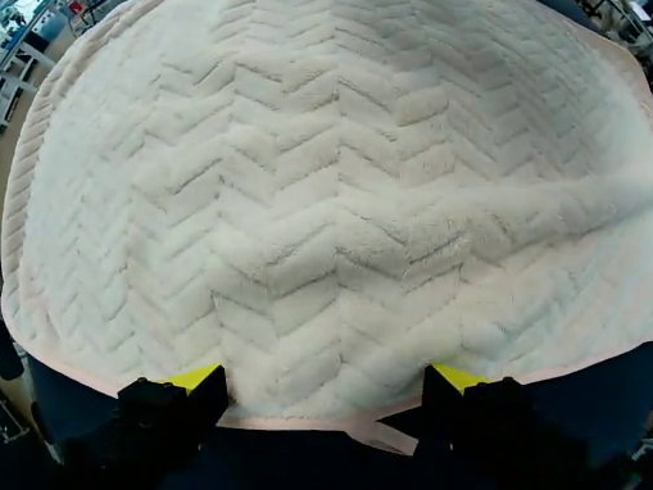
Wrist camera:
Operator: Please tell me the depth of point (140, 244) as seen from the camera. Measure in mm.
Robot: 107 millimetres
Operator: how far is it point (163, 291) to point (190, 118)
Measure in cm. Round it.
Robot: 9 centimetres
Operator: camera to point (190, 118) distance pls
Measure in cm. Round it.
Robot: 11 centimetres
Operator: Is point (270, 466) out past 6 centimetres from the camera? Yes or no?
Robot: yes
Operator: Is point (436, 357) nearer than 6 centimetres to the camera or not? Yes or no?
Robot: no
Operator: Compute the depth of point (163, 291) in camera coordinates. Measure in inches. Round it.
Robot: 4 inches
